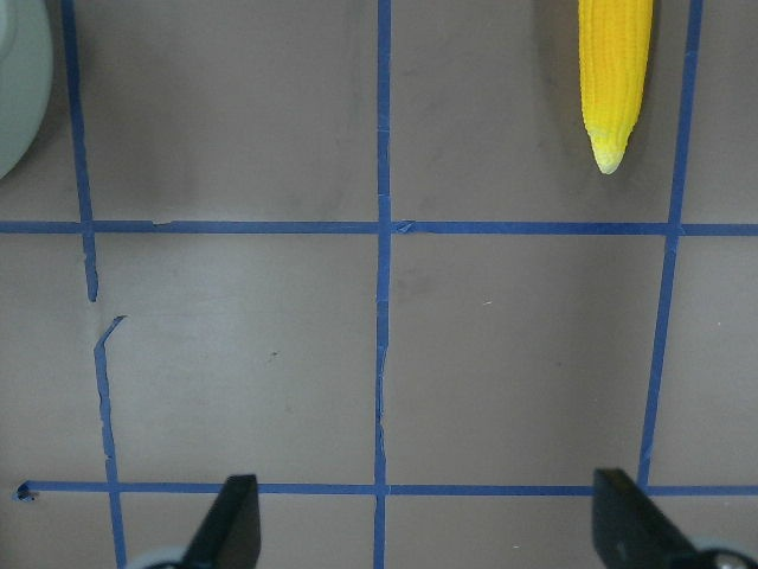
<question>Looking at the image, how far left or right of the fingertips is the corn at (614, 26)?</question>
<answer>Maybe 14.6 cm to the right.</answer>
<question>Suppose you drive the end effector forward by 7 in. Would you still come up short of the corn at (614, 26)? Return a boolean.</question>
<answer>true</answer>
